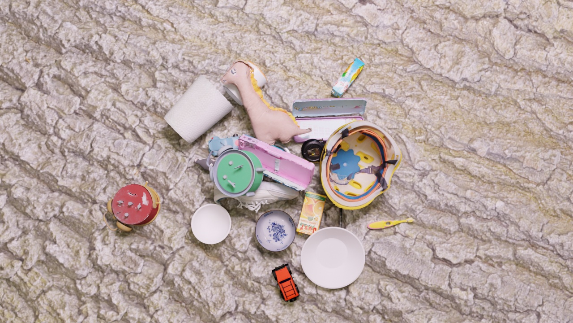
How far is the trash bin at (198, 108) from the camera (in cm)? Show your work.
Opposite edges: (175, 131), (219, 90)
Real size across the view ≈ 17.1 cm
Apparent size = √((219 - 175)² + (131 - 90)²) = 60 px
Focal length ≈ 410 px
Depth = focal length × real size / apparent size = 410 × 17.1 / 60 = 116.9 cm
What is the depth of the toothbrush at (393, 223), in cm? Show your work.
Opposite edges: (367, 227), (413, 219)
Real size across the view ≈ 13.4 cm
Apparent size = √((413 - 367)² + (227 - 219)²) = 47 px
Depth = focal length × real size / apparent size = 410 × 13.4 / 47 = 116.9 cm
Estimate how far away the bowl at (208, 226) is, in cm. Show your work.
Opposite edges: (190, 223), (231, 223)
Real size across the view ≈ 11.4 cm
Apparent size = 231 - 190 = 41 px
Depth = focal length × real size / apparent size = 410 × 11.4 / 41 = 114.0 cm
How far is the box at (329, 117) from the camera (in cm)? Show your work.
Opposite edges: (291, 112), (365, 109)
Real size across the view ≈ 21.4 cm
Apparent size = √((365 - 291)² + (112 - 109)²) = 74 px
Depth = focal length × real size / apparent size = 410 × 21.4 / 74 = 118.6 cm
